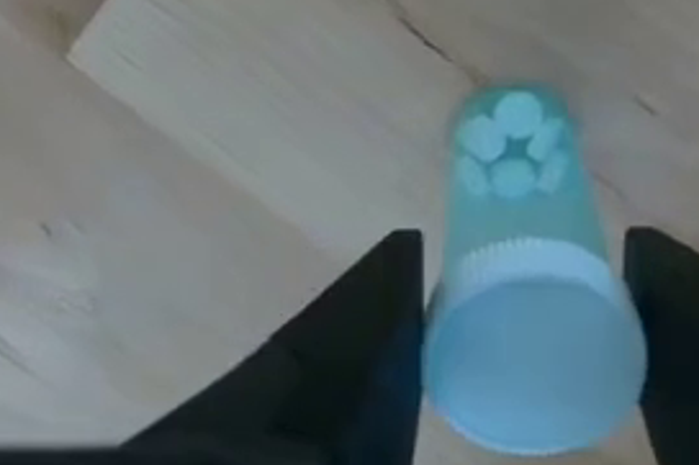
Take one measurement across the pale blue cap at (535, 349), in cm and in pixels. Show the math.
Physical size ≈ 2.4 cm
Edge pixels: (535, 240), (535, 453)
Size in the image = 453 - 240 = 213 px
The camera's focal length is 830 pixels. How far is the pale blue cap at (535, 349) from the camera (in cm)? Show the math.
Depth = focal length · physical size / size in the image = 830 · 2.4 / 213 = 9.4 cm
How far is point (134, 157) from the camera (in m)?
0.154
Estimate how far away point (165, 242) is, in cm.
16.2
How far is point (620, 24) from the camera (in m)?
0.141
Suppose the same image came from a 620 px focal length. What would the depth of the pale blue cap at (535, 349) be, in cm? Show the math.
Depth = focal length · physical size / size in the image = 620 · 2.4 / 213 = 7.0 cm
